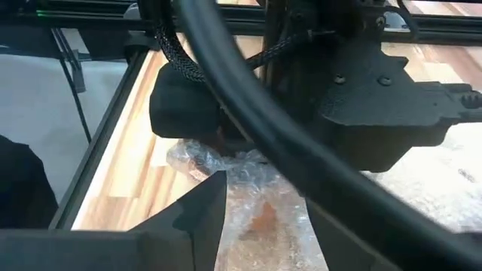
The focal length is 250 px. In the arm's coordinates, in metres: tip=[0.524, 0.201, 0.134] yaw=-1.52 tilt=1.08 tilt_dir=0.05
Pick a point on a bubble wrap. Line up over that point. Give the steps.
Bubble wrap: pixel (268, 243)
Where the gripper would land: (250, 260)
Error right in the image ~ 0.017 m
Error up in the image ~ 0.014 m
Image right, in the arm's axes = (cos(yaw), sin(yaw)) = (cos(-1.52), sin(-1.52)) = (0.051, -0.999)
Image up, in the arm's axes = (-sin(yaw), cos(yaw)) = (0.999, 0.051)
Move = error right * image right + error up * image up = 0.017 * (0.051, -0.999) + 0.014 * (0.999, 0.051) = (0.015, -0.016) m
Target = tip + move = (0.524, 0.201) + (0.015, -0.016) = (0.539, 0.185) m
Length of the move = sqrt(0.015**2 + (-0.016)**2) = 0.022 m
Lined up already (within 0.02 m)? 0.022 >= 0.02, so no
